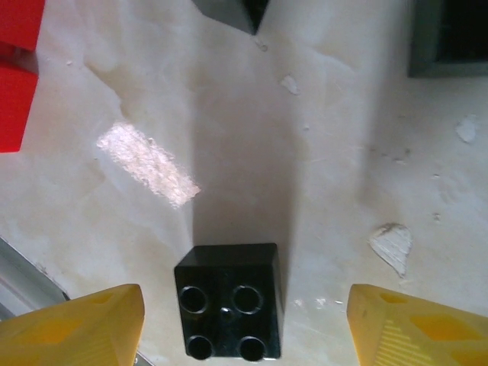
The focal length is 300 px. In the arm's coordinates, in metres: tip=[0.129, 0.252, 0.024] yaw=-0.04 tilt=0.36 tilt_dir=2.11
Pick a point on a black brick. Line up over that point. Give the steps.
Black brick: at (229, 301)
Where the gripper would land: (246, 299)
Offset right in the picture: about -0.004 m
Offset up in the picture: about 0.002 m
Picture right, in the arm's axes = (cos(yaw), sin(yaw)) = (cos(-0.04), sin(-0.04)) = (0.999, -0.040)
Picture up, in the arm's axes = (-sin(yaw), cos(yaw)) = (0.040, 0.999)
Move = offset right * picture right + offset up * picture up = -0.004 * (0.999, -0.040) + 0.002 * (0.040, 0.999) = (-0.004, 0.002) m
Goal = tip + move = (0.129, 0.252) + (-0.004, 0.002) = (0.125, 0.254) m
Length of the move = sqrt((-0.004)^2 + 0.002^2) = 0.004 m
Lined up already (within 0.02 m)? 0.004 < 0.02, so yes
